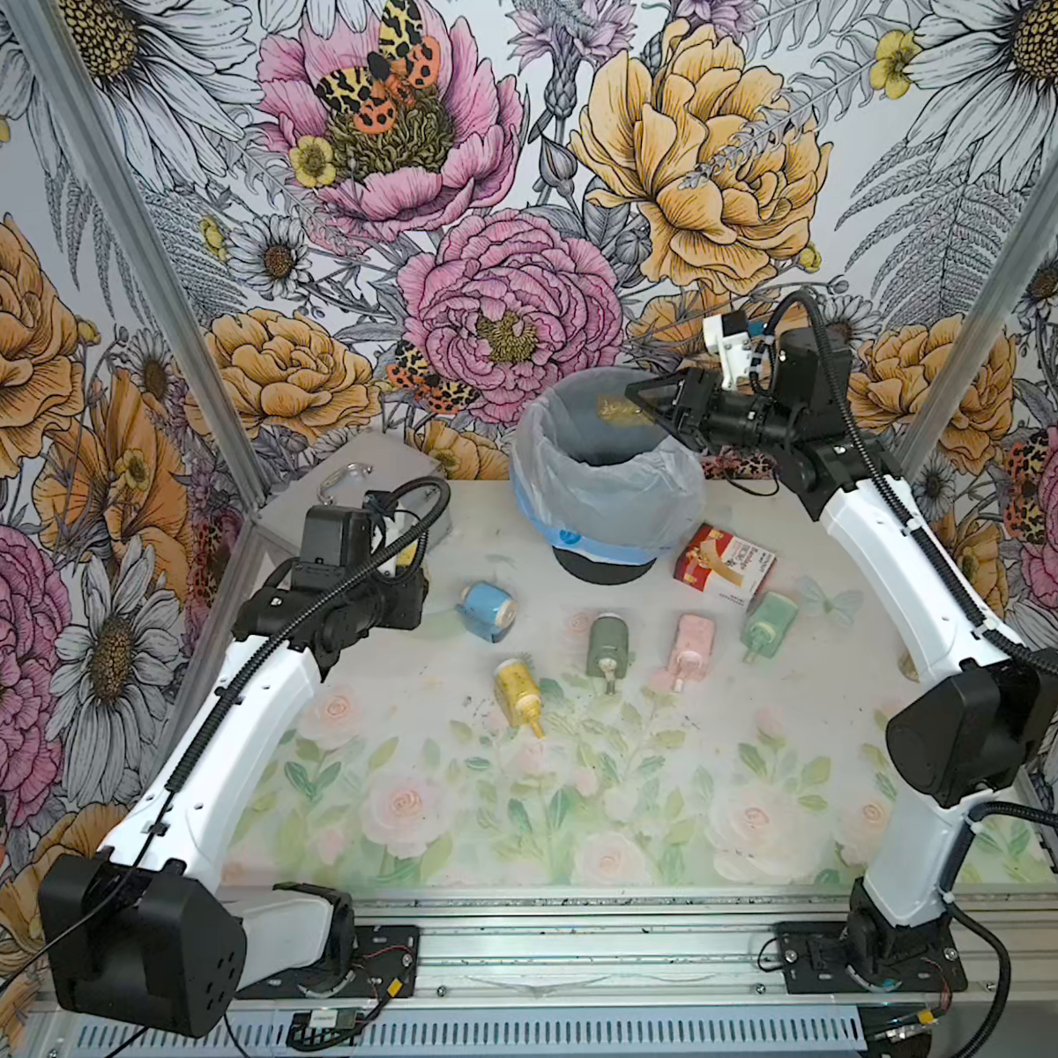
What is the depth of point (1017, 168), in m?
0.87
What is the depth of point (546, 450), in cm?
91.7
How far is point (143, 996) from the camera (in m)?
0.41
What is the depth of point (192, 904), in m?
0.39
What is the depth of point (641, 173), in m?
0.87
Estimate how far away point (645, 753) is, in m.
0.92
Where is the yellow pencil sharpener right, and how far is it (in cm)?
(519, 695), 88.2 cm
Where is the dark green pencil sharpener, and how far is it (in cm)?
(609, 656), 93.7 cm
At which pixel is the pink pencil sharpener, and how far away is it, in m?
(689, 659), 0.938 m
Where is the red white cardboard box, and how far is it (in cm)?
(726, 566), 107.1 cm
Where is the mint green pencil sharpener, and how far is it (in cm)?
(766, 629), 96.1 cm
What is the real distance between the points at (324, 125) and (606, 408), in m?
0.50
